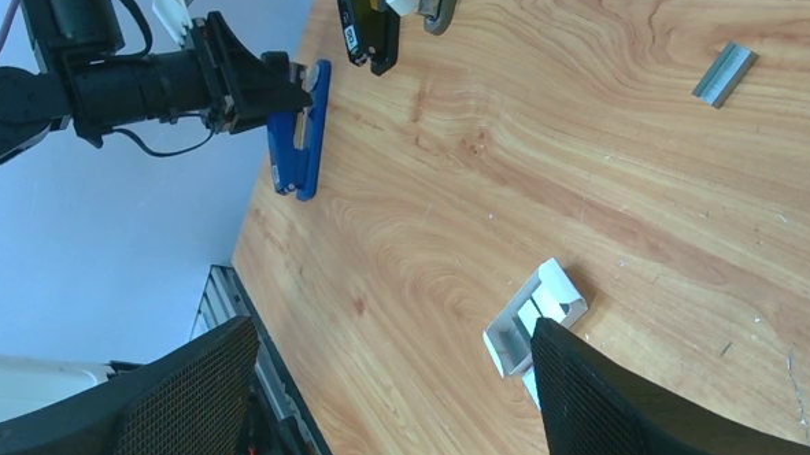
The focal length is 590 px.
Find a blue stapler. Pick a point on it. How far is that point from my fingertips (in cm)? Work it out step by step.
Where the fingertips would meet: at (393, 329), depth ~ 14.9 cm
Blue stapler: at (295, 125), depth ~ 61.0 cm
Forward = object depth - fingertip depth = 61.0 - 14.9 = 46.1 cm
Right of the fingertips ~ -11.9 cm
Down from the fingertips ~ -15.0 cm
Total distance = sqrt(forward**2 + right**2 + down**2) = sqrt(46.1**2 + (-11.9)**2 + (-15.0)**2) = 49.9 cm
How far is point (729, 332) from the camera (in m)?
0.24
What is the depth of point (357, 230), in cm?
51.4
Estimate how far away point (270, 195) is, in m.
0.71
